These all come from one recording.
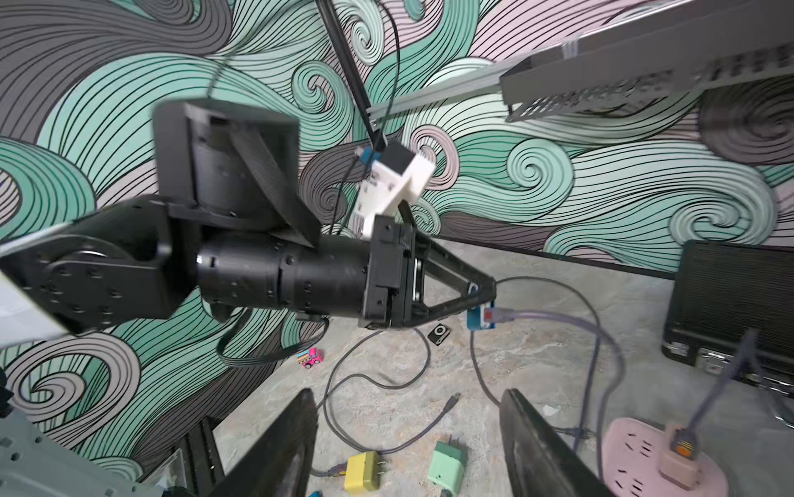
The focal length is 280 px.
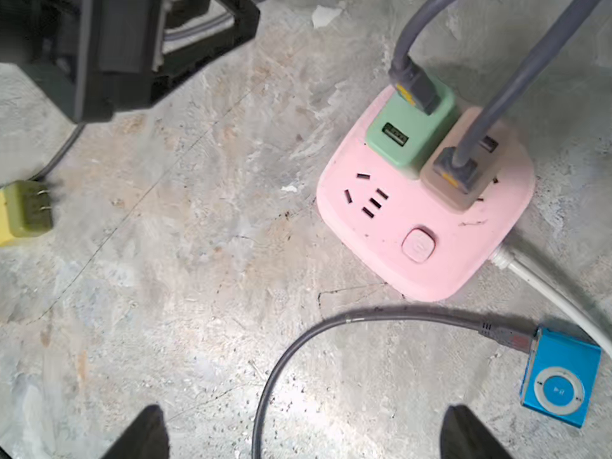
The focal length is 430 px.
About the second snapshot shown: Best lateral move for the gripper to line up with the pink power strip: right.
